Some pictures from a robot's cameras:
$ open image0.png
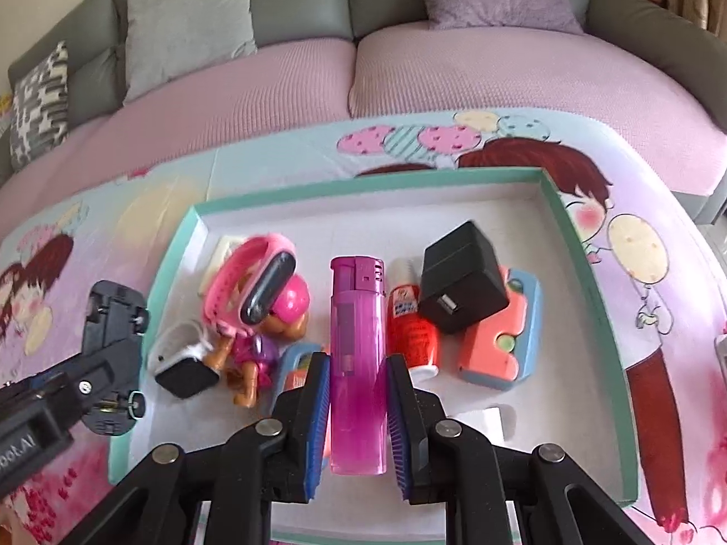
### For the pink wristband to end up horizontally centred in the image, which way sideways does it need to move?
right

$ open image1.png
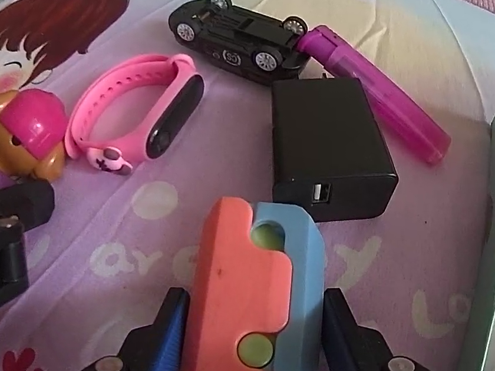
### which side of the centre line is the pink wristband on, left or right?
left

